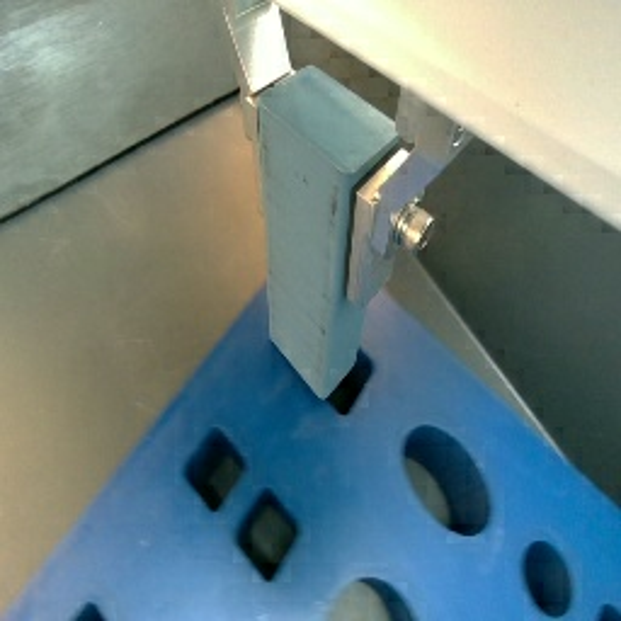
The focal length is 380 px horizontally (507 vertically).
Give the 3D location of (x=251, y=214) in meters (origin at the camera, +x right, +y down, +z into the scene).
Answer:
(-0.040, -0.055, 0.292)

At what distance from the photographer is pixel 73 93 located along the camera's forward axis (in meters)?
0.28

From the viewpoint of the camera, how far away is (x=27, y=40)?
0.27 metres

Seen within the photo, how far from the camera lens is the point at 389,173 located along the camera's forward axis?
0.11m

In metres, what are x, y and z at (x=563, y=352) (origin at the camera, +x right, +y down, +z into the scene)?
(0.155, 0.019, 0.223)

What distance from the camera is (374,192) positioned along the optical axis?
0.11 meters

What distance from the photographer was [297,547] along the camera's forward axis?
0.17 m

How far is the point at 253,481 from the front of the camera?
0.571 ft

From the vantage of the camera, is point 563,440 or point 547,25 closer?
point 547,25

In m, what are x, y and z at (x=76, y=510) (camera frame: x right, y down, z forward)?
(-0.128, 0.085, 0.211)

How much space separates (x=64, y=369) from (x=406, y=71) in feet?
0.80

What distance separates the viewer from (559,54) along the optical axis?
0.214ft

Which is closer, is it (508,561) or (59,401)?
(508,561)

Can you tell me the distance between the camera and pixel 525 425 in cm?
19.1

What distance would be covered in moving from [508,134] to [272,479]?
0.14 meters

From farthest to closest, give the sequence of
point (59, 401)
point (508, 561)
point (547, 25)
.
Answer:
1. point (59, 401)
2. point (508, 561)
3. point (547, 25)

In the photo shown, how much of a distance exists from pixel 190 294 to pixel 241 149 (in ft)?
0.36

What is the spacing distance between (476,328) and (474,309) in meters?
0.01

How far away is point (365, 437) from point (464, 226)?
136 millimetres

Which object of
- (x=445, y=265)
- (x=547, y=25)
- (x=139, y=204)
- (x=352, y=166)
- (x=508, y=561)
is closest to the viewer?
(x=547, y=25)

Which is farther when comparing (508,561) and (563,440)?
(563,440)

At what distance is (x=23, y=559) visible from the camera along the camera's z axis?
201 mm

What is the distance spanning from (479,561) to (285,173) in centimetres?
15.1
